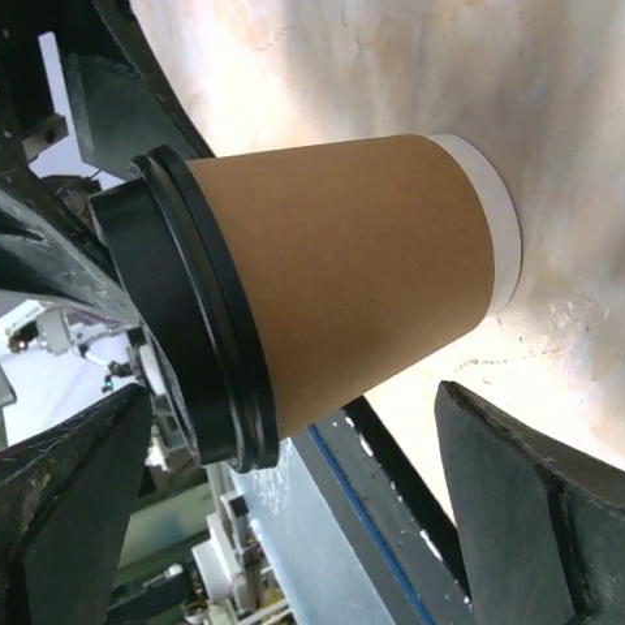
From the end effector fingertips to the black lid at (155, 220) it is 0.058 metres.
